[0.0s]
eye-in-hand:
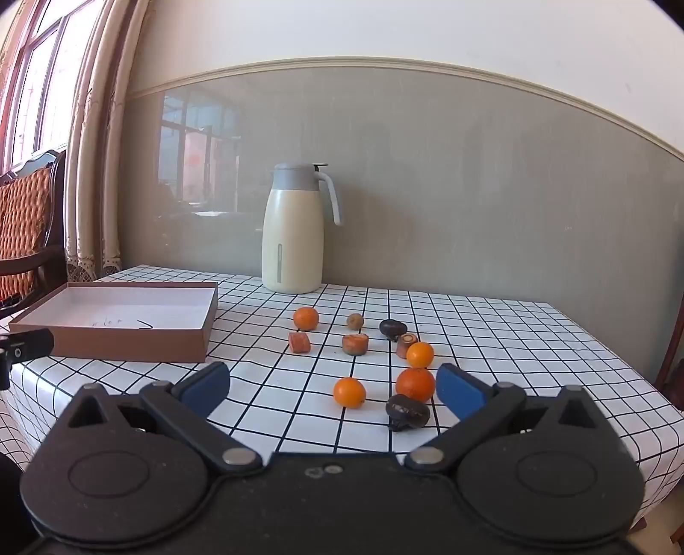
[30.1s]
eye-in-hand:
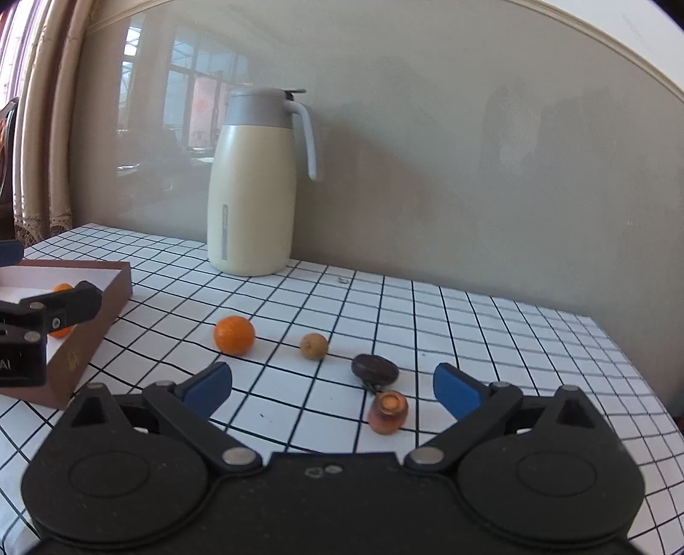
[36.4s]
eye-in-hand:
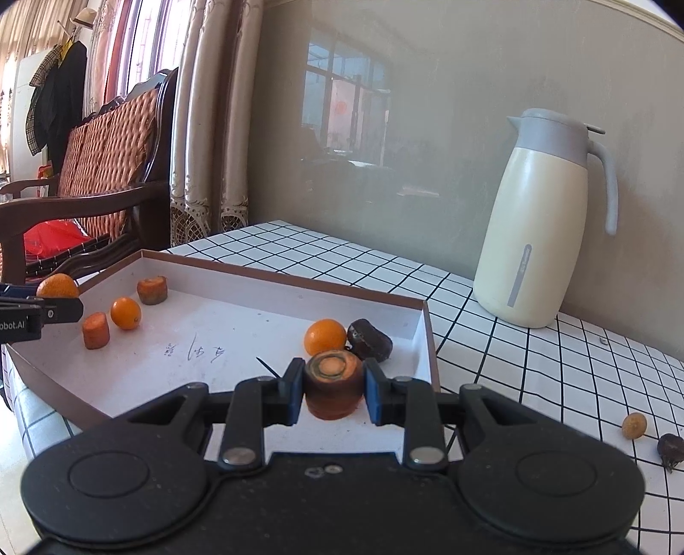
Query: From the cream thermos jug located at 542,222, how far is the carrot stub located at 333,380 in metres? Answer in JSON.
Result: {"value_m": 0.327}
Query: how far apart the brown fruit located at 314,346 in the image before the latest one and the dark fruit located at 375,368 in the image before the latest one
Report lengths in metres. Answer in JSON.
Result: {"value_m": 0.063}
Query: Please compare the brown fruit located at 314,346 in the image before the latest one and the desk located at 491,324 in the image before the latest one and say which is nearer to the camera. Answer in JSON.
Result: {"value": "brown fruit"}
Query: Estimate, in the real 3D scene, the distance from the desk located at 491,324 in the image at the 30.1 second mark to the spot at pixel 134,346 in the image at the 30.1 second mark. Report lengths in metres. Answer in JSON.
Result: {"value_m": 0.457}
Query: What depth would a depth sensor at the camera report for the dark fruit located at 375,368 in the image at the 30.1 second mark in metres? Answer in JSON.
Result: {"value_m": 0.272}
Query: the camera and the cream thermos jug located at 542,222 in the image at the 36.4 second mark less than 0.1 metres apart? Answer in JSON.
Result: {"value": false}
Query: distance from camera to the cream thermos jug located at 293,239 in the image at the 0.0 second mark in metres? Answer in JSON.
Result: {"value_m": 0.643}
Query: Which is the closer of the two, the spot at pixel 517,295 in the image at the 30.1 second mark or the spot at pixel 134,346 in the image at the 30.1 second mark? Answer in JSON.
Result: {"value": "spot at pixel 134,346 in the image at the 30.1 second mark"}
